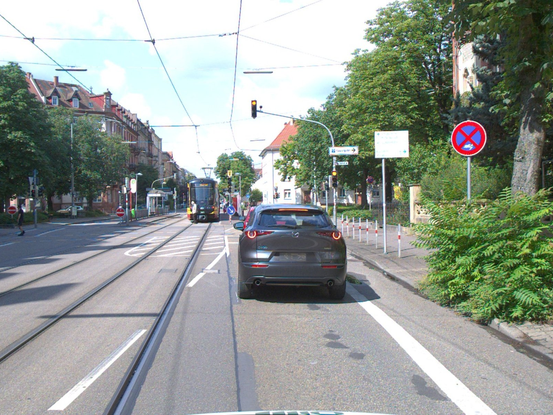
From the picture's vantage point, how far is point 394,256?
1550 cm

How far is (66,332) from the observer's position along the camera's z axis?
6781 millimetres

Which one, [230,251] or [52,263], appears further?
[230,251]

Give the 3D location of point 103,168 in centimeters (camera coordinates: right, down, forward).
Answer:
(-2196, -475, 7037)

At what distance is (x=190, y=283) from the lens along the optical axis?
10.8m

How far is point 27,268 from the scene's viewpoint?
13885mm

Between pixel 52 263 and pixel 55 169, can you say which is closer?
pixel 52 263

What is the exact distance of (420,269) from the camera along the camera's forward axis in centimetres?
1350

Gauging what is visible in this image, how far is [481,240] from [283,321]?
131 inches

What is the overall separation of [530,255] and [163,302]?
547cm

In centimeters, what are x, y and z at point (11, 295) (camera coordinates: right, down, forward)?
(-454, 144, 952)

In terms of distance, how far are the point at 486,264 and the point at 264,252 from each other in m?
3.25

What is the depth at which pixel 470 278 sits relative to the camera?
8545mm

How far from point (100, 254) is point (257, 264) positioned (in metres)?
10.2

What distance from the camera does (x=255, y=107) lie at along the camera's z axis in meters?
28.2

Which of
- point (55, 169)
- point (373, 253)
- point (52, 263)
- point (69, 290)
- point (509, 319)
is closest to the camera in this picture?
point (509, 319)

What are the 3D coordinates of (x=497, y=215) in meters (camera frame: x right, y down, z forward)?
(3.51, 0.12, 8.93)

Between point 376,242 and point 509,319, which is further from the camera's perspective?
point 376,242

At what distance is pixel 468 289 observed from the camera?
856 cm

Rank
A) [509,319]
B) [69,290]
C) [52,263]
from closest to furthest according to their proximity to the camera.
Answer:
[509,319] → [69,290] → [52,263]

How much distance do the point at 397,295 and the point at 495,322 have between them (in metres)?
2.57

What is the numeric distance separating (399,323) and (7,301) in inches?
242

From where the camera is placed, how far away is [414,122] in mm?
35971
